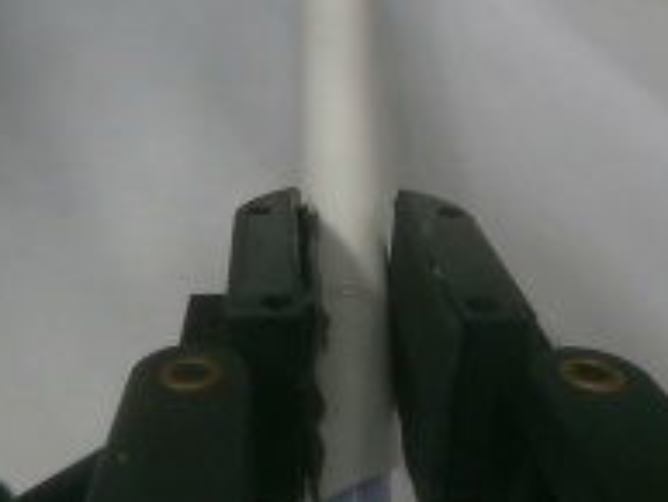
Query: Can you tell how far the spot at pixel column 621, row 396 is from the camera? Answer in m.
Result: 0.069 m
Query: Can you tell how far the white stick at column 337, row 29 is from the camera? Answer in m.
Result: 0.106 m
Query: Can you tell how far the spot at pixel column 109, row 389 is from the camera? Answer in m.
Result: 0.147 m
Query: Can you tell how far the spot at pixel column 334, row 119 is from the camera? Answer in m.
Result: 0.096 m
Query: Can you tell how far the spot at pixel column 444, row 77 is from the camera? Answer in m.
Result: 0.174 m
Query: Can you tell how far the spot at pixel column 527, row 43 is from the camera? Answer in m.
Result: 0.178 m
